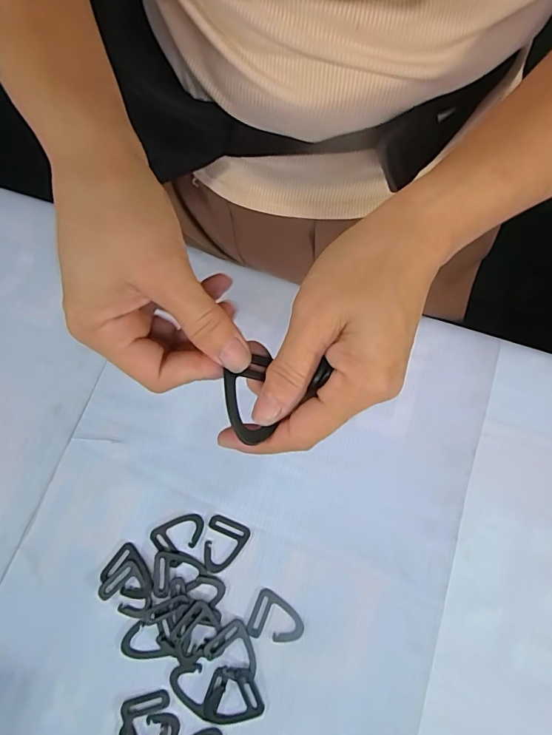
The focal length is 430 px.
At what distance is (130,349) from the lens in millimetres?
192

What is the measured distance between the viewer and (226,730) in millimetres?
337

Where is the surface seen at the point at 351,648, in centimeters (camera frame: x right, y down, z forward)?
(6.2, 23.2, 35.8)

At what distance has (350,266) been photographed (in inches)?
7.11

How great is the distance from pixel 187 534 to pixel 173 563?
25mm

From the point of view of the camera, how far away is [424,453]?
39.8cm

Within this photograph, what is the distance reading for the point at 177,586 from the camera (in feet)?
1.190

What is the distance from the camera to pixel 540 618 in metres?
0.365

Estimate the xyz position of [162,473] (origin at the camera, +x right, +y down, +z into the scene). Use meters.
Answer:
(-0.101, 0.095, 0.388)

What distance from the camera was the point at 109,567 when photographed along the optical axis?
36.6 centimetres

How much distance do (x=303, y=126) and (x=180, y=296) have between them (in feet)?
0.448

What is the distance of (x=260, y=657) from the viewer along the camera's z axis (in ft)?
1.149

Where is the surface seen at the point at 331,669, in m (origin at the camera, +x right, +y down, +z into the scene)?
(0.045, 0.246, 0.353)

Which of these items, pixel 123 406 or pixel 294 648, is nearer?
pixel 294 648

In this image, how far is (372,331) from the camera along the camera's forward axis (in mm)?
177

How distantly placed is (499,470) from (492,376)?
0.087 metres

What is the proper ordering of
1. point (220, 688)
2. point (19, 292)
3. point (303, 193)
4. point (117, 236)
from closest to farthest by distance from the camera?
point (117, 236)
point (303, 193)
point (220, 688)
point (19, 292)

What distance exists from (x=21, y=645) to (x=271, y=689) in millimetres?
204

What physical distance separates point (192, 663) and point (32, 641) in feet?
0.429

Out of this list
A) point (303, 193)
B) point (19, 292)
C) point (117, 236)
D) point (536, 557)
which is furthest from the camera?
point (19, 292)

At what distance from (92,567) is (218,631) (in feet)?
0.387

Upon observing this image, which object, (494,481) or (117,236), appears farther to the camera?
(494,481)
